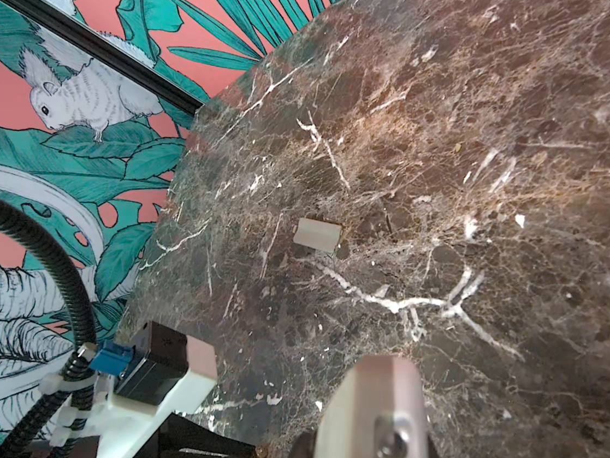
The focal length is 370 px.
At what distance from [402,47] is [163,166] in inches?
26.83

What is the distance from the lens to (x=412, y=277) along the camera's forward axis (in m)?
0.238

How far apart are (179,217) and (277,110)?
28.1 cm

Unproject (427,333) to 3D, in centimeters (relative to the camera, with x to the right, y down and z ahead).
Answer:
(7.6, 6.0, 21.5)

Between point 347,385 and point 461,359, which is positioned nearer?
point 347,385

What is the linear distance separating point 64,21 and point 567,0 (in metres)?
0.874

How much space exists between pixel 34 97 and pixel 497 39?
823mm

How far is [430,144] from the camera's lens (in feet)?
0.881

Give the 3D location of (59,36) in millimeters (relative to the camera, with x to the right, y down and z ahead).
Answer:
(-465, -347, 801)

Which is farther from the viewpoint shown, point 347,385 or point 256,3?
point 256,3

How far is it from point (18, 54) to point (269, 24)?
0.476m

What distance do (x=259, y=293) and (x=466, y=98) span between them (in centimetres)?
25.8

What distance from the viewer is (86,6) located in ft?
2.462

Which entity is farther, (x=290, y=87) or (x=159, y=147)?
(x=159, y=147)

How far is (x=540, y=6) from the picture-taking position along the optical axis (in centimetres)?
23.1

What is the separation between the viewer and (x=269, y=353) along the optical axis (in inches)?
13.30

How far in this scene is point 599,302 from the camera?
0.488 ft

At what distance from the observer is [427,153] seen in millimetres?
268

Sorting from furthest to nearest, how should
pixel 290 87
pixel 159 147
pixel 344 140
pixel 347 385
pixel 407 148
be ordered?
pixel 159 147, pixel 290 87, pixel 344 140, pixel 407 148, pixel 347 385

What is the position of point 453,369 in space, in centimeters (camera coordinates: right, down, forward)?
(8.4, 7.4, 19.4)

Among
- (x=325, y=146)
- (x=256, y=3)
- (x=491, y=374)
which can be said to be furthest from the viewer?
(x=256, y=3)

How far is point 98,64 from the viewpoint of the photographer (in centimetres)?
83.8

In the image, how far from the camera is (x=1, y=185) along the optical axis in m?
0.729
